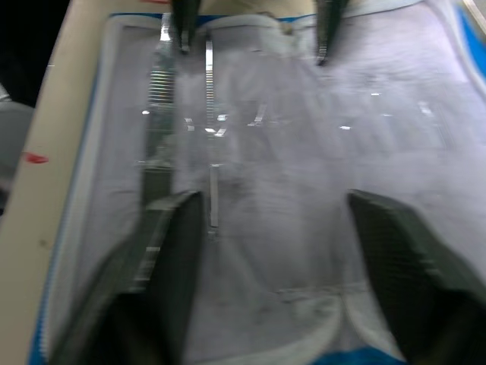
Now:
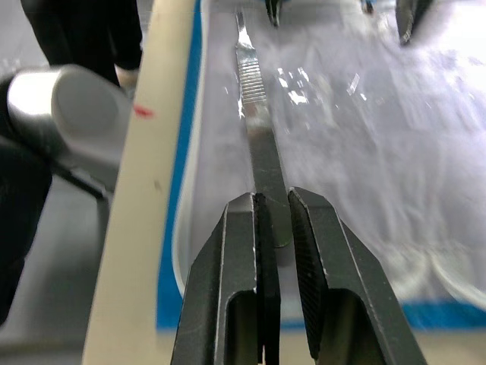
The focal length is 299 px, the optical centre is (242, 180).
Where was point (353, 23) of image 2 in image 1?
[271, 44]
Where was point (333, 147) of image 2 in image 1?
[240, 183]
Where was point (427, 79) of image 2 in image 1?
[344, 100]
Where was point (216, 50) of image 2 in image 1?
[120, 84]
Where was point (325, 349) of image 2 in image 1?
on the gripper
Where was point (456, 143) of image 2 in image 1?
[372, 168]
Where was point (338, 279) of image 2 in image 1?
on the gripper
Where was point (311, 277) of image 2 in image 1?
on the gripper
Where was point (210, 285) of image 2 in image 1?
on the gripper
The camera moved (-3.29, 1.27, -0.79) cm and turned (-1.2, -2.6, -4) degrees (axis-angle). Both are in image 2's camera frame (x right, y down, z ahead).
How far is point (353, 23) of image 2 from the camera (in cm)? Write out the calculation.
In image 1: (271, 44)
Lens distortion: small
Without the rotation = (271, 44) rotated by (1.2, 2.6, 4) degrees = (295, 38)
Shift in x = 295 - 353 = -58 px
Pixels from centre = 295 - 242 = 53 px
Depth = (focal length · move right - pixels from centre · move ahead) / shift = (299 · (-3.29) - 53 · (-0.79)) / (-58) = (-983.71 - (-41.87)) / (-58) = -941.84 / (-58) = 16.2 cm
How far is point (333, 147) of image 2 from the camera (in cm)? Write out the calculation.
In image 1: (240, 183)
Lens distortion: small
Without the rotation = (240, 183) rotated by (1.2, 2.6, 4) degrees = (254, 177)
Shift in x = 254 - 333 = -79 px
Pixels from centre = 254 - 242 = 12 px
Depth = (focal length · move right - pixels from centre · move ahead) / shift = (299 · (-3.29) - 12 · (-0.79)) / (-79) = (-983.71 - (-9.48)) / (-79) = -974.23 / (-79) = 12.3 cm
